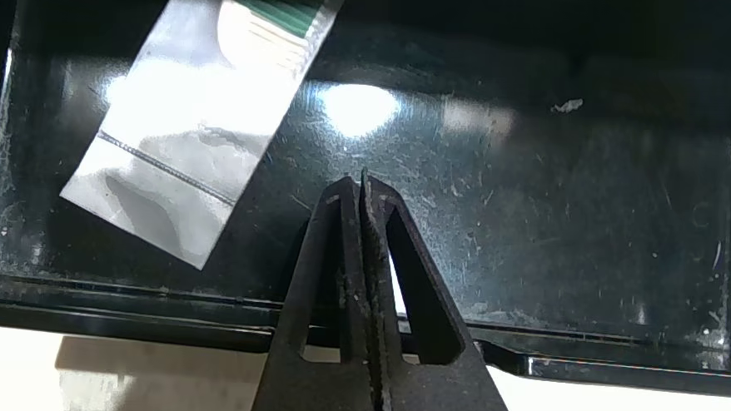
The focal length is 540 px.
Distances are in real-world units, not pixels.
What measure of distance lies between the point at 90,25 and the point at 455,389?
15.1cm

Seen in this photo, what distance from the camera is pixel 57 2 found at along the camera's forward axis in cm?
16.0

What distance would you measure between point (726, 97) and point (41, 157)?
0.22 meters

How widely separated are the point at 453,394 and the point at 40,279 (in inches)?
4.98

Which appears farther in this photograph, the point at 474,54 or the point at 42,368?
the point at 474,54

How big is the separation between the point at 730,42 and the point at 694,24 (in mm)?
16

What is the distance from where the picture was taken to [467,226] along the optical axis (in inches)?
6.74

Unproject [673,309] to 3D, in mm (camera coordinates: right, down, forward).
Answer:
(92, 31, 171)

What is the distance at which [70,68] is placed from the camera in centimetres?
15.9

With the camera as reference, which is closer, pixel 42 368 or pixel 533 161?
pixel 42 368

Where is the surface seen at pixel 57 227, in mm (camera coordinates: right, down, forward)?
(-91, 6, 152)

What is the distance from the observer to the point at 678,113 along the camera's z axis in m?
0.19

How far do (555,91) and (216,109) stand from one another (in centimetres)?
10.8

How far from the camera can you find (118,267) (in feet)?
0.50

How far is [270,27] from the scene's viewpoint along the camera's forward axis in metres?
0.17

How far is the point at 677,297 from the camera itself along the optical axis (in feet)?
0.56

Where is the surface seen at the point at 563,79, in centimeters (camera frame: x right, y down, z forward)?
(6.3, -4.1, 18.3)

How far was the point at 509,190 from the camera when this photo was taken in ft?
0.57

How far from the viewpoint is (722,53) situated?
182 mm

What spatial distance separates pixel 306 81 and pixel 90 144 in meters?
0.07

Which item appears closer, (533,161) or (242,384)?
(242,384)
